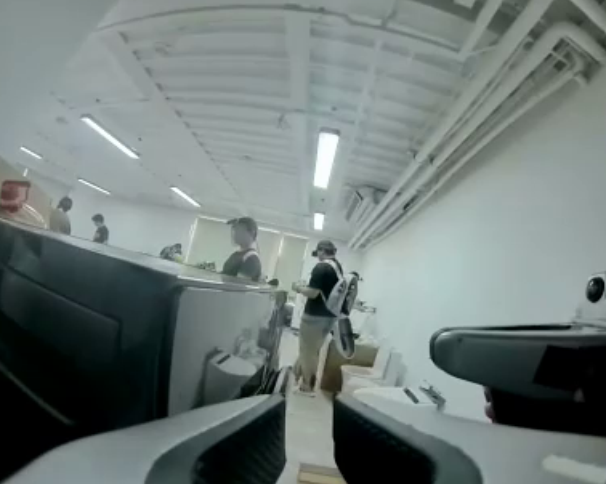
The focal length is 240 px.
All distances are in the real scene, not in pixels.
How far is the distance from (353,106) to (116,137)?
314.8cm

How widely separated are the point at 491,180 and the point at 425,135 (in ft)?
2.84

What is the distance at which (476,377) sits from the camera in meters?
0.08

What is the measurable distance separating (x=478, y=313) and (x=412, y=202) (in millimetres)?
1958

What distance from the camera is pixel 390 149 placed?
8.726 feet

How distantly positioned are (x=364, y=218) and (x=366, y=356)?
2387 millimetres

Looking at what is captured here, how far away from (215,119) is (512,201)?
3.12 meters

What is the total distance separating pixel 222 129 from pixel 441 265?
3037 mm

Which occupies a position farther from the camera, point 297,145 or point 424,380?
point 297,145

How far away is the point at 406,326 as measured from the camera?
2.49m

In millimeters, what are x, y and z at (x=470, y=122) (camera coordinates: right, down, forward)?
(1186, -909, 1480)

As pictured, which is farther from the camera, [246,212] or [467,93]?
[246,212]

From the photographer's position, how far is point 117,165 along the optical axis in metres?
3.88

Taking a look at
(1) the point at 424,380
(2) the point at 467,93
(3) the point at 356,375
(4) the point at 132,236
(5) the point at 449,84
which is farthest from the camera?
(4) the point at 132,236

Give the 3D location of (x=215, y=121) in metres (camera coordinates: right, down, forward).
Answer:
(-1.078, -1.519, 2.849)

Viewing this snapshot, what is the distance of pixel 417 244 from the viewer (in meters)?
2.79

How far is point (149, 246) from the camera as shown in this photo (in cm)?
422.6

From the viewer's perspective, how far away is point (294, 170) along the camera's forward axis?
147.06 inches

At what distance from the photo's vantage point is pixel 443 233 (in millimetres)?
2255

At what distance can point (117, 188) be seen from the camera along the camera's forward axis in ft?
13.63

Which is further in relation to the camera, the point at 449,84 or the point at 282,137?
the point at 282,137

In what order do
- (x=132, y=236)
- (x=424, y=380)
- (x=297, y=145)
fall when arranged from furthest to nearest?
1. (x=132, y=236)
2. (x=297, y=145)
3. (x=424, y=380)

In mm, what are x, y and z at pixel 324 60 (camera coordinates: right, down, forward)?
(154, -1467, 1748)
